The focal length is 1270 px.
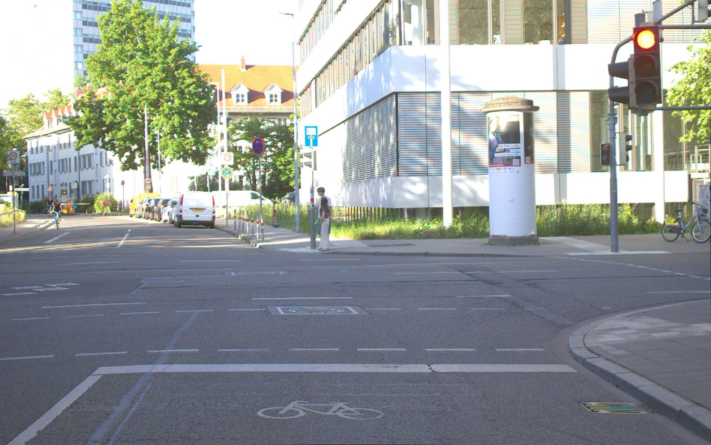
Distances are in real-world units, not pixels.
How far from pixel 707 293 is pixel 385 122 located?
34.7 metres

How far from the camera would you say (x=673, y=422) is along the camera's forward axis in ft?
29.9

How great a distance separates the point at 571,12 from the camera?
2000 inches

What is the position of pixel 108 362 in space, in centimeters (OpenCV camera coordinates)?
(-232, 136, 1206)

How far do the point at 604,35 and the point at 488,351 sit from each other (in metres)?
36.8

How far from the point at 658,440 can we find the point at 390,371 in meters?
3.59

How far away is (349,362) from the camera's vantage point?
11877 millimetres

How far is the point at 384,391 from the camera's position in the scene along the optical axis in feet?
33.7

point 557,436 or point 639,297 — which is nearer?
point 557,436

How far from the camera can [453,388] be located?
10477 mm

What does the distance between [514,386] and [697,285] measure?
35.4ft

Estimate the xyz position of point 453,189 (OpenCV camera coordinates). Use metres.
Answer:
(3.74, -1.04, 47.13)

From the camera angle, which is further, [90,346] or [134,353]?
[90,346]

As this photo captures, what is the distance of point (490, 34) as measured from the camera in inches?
2045

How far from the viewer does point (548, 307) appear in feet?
57.1

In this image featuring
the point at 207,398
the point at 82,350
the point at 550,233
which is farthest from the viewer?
the point at 550,233

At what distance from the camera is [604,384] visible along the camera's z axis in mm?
10900

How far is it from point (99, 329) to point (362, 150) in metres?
47.1

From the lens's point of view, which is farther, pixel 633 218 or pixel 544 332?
pixel 633 218

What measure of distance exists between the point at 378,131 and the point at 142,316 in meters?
39.7

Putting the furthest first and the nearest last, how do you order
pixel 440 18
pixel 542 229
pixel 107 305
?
pixel 440 18, pixel 542 229, pixel 107 305

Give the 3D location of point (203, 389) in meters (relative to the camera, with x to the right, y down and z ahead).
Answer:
(-1.21, 1.38, 10.24)

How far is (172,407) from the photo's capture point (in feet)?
30.6
